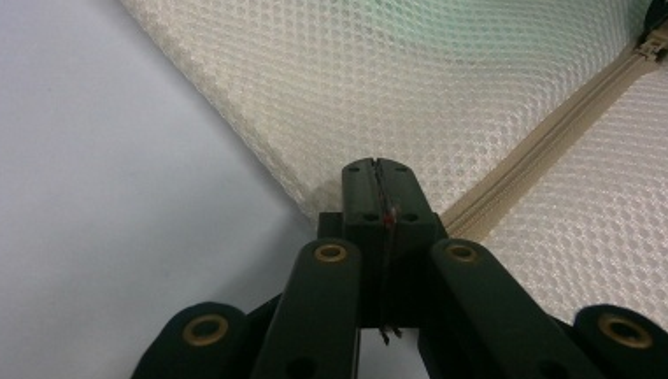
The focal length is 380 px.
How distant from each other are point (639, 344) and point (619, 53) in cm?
14.3

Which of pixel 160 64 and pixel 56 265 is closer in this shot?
pixel 56 265

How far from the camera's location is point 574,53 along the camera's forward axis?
0.474 feet

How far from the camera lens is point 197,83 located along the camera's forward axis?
4.84 inches

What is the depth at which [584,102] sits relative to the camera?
138mm

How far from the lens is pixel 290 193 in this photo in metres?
0.113

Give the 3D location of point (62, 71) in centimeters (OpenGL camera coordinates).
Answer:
(-8.9, 3.9, -12.4)

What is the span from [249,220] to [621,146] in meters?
0.132

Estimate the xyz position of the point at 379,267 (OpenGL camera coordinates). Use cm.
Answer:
(0.9, -1.6, -7.7)

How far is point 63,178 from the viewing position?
110 mm

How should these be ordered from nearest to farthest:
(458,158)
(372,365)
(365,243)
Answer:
1. (365,243)
2. (372,365)
3. (458,158)

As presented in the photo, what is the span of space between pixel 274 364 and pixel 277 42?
0.113 m

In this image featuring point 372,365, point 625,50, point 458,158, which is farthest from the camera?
point 625,50

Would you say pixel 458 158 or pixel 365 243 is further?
pixel 458 158

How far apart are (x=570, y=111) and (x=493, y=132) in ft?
0.122

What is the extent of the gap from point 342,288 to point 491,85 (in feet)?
0.346

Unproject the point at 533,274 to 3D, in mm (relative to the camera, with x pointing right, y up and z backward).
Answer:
(51, -22, -97)

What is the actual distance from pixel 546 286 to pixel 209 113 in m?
0.110

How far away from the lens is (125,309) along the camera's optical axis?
0.098 meters

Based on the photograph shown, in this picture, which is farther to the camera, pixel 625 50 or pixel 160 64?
pixel 625 50

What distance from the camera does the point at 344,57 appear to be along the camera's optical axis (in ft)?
0.442

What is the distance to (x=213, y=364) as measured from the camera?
0.052 meters

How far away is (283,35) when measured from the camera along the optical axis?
0.441ft
